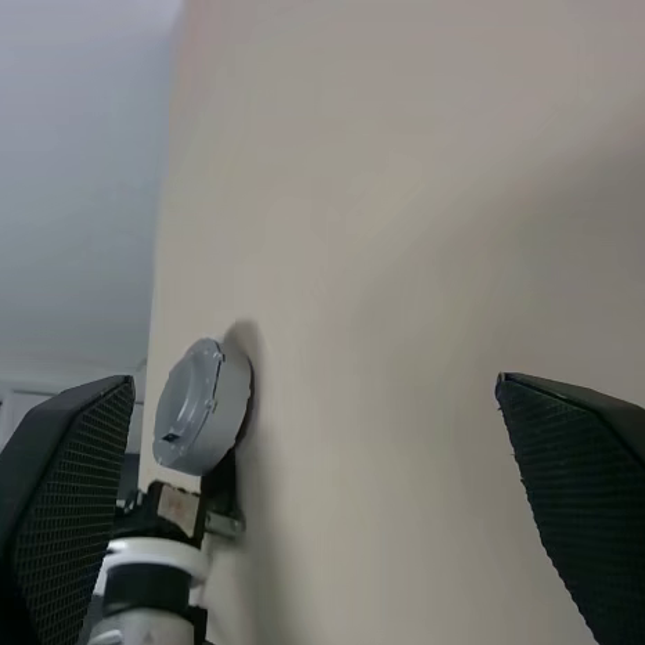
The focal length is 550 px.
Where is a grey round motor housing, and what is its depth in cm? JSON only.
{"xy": [204, 402], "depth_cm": 34.9}
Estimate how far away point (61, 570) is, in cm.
6.7
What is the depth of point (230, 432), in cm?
35.5
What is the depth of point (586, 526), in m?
0.076
